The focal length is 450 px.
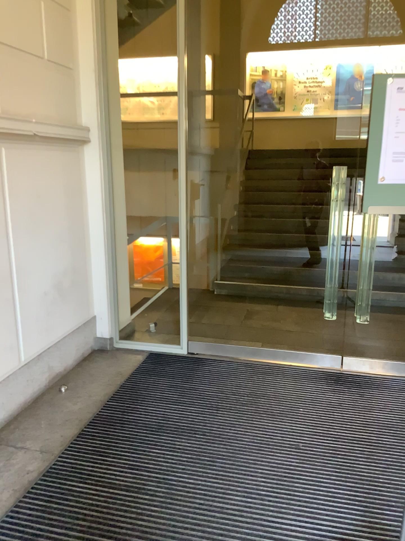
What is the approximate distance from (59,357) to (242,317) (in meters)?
2.02

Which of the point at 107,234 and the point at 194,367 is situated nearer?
the point at 194,367

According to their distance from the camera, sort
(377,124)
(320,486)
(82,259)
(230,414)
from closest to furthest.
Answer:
(377,124) < (320,486) < (230,414) < (82,259)

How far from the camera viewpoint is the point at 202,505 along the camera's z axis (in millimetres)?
2104

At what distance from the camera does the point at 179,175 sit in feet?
11.2

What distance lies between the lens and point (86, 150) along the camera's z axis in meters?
3.56

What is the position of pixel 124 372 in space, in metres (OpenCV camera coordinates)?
(-0.59, 0.81, 3.43)

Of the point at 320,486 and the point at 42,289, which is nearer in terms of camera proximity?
the point at 320,486

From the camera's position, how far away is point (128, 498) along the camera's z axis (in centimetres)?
214

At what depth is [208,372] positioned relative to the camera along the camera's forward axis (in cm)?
344

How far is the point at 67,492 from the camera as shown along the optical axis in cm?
218

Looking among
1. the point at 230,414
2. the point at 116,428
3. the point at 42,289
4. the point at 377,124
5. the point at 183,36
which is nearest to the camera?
the point at 377,124

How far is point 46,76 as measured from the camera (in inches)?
117

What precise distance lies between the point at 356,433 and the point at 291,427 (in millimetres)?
377

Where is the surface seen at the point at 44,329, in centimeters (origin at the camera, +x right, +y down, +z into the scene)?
(-108, 45, 311)

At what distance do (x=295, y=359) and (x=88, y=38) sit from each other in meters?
2.90

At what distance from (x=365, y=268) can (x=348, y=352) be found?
79 centimetres

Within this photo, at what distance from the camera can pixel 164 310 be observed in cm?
491

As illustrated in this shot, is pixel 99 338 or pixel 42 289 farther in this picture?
pixel 99 338

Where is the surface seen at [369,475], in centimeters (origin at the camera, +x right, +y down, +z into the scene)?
(85, 107, 230)

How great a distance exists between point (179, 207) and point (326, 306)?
4.45 feet

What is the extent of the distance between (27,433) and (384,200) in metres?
2.35

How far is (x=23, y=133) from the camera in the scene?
108 inches
